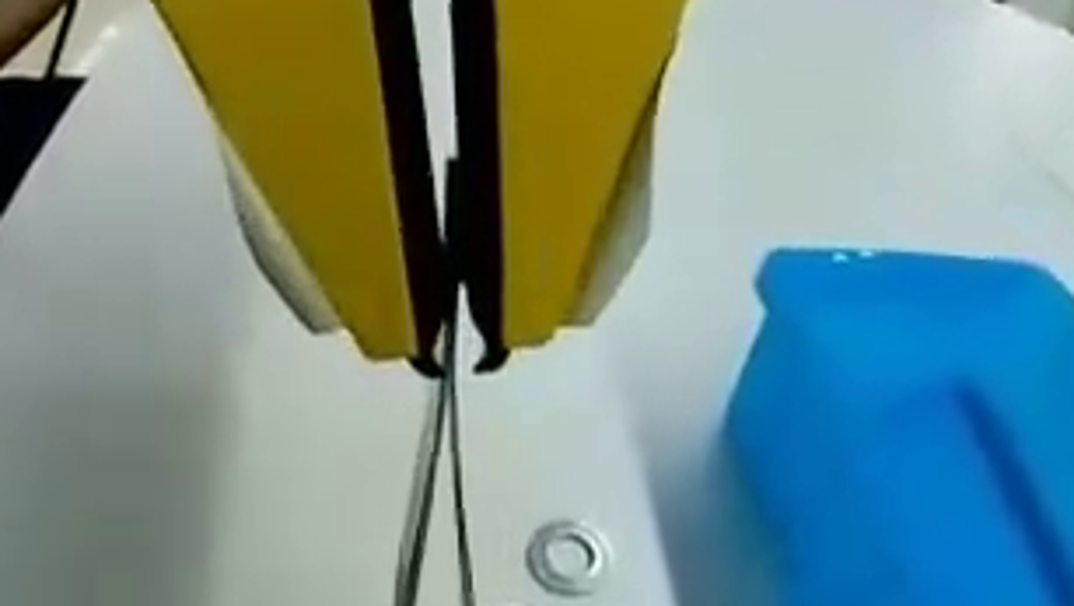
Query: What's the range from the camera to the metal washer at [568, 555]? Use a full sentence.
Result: Measured from the camera, the metal washer at [568, 555] is 16.8 centimetres away.
